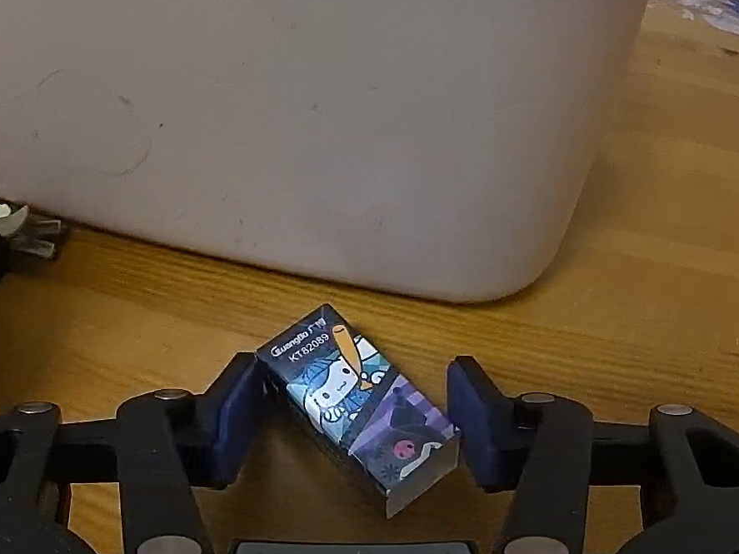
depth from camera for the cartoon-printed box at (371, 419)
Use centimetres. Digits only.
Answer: 12.4
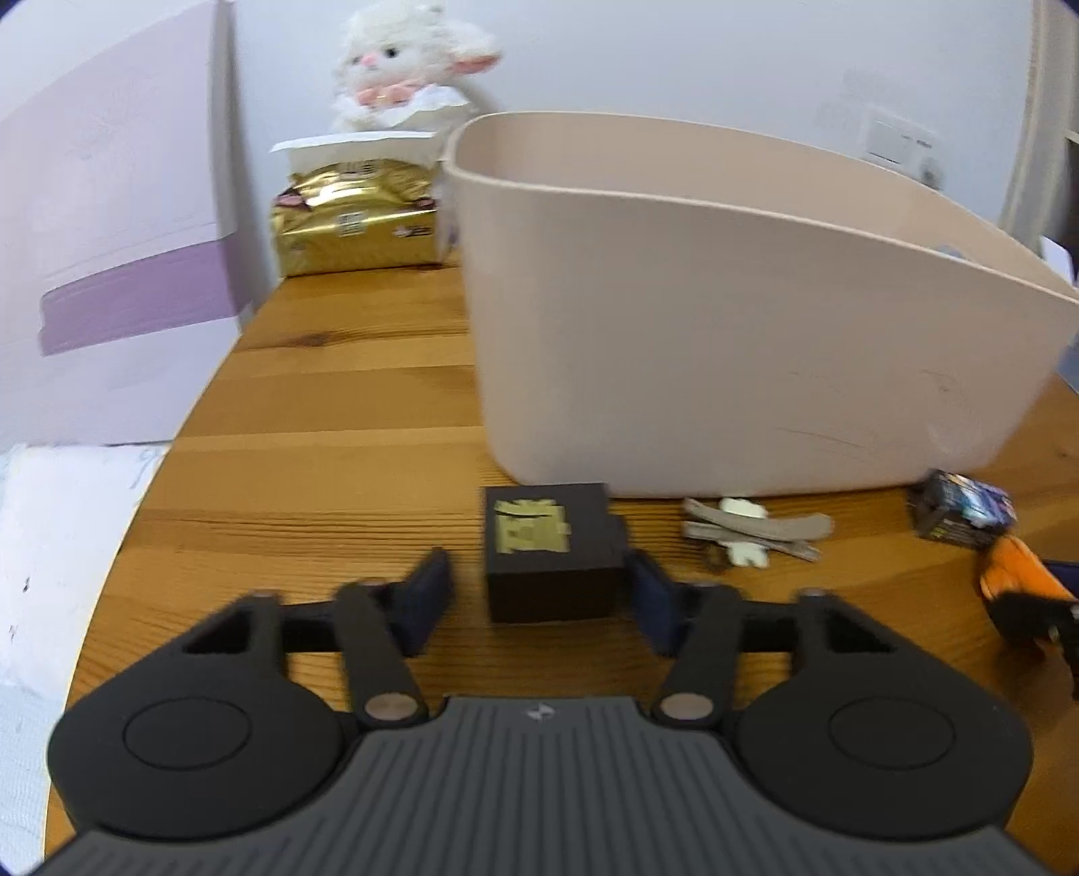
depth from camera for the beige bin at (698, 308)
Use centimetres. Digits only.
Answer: 11.9
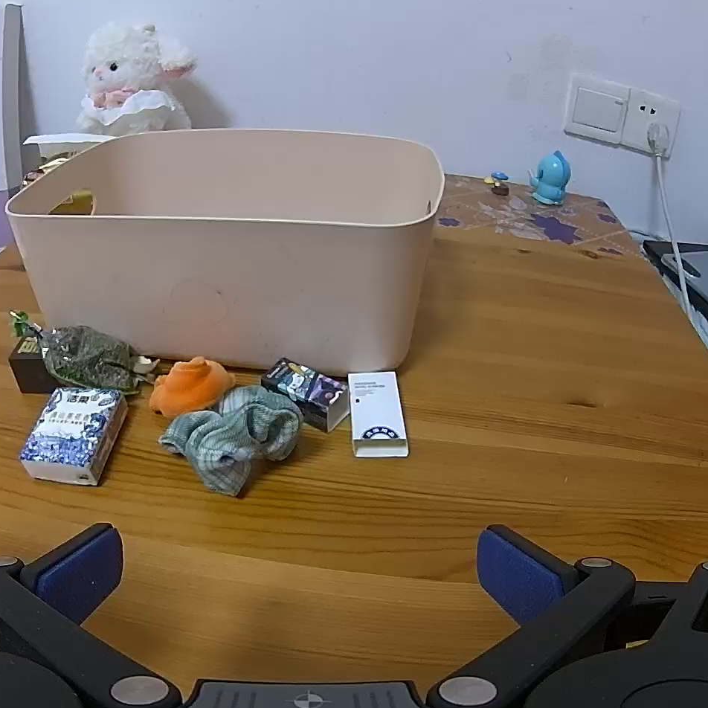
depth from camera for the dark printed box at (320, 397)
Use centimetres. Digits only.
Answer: 32.7
